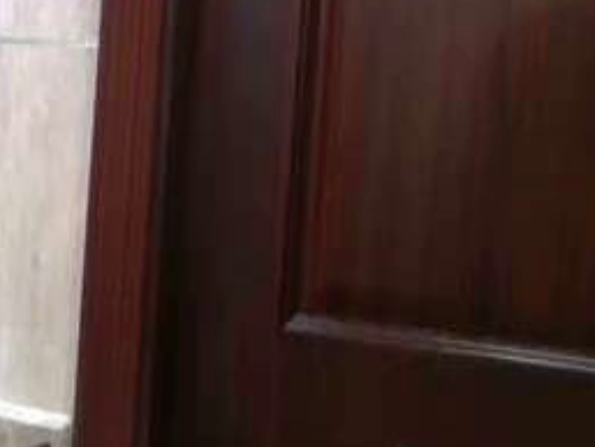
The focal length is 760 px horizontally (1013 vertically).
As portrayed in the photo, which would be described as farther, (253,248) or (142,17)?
(253,248)

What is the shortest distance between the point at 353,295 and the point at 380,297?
0.097 ft

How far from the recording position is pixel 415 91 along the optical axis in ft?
2.73

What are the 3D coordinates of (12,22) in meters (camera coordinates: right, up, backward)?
(-0.307, 0.163, -0.779)

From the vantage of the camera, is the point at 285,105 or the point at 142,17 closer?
the point at 142,17

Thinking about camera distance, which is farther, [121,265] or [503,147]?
[503,147]

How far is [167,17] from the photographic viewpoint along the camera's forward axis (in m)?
0.74

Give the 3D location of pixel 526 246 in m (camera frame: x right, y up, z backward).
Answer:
(0.235, -0.018, -0.834)

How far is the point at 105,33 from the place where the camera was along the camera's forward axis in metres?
0.74

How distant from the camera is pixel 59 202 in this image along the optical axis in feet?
2.52

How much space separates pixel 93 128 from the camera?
2.411 feet

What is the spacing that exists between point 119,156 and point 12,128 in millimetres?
138

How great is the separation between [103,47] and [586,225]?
0.52m

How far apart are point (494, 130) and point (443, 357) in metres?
0.19

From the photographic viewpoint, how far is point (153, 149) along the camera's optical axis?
2.409 feet

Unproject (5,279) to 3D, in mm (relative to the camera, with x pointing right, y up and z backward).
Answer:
(-310, -44, -768)

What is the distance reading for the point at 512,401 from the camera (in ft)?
2.76

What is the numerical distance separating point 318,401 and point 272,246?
0.452 ft

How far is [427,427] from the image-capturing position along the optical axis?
83.9cm

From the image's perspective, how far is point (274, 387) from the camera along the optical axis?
2.748 feet

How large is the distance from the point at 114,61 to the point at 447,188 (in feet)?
1.20
